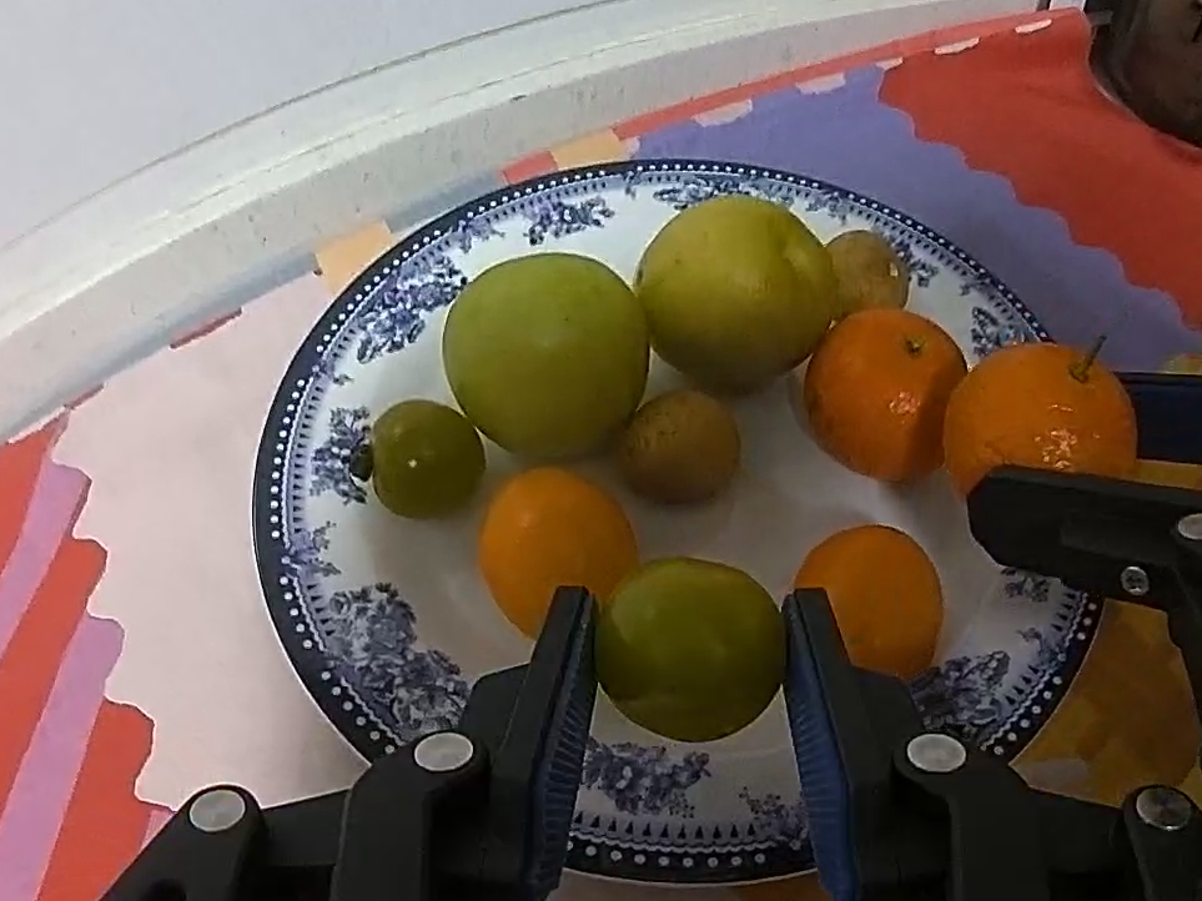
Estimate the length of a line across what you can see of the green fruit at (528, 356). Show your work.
Actual size ≈ 4.7 cm
Edges: (443, 356), (648, 356)
Apparent size = 648 - 443 = 205 px
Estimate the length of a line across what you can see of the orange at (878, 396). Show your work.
Actual size ≈ 4.0 cm
Edges: (858, 472), (902, 310)
Apparent size = √((902 - 858)² + (472 - 310)²) = 168 px
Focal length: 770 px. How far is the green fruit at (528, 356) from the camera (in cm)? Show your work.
Depth = focal length · actual size / apparent size = 770 · 4.7 / 205 = 17.7 cm
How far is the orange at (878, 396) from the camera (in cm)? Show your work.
Depth = focal length · actual size / apparent size = 770 · 4.0 / 168 = 18.3 cm
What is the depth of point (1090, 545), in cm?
10.7
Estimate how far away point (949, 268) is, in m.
0.23
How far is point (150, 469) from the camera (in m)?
0.18
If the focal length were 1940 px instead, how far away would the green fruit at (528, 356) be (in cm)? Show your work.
Depth = focal length · actual size / apparent size = 1940 · 4.7 / 205 = 44.5 cm
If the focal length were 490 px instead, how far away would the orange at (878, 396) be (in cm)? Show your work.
Depth = focal length · actual size / apparent size = 490 · 4.0 / 168 = 11.7 cm
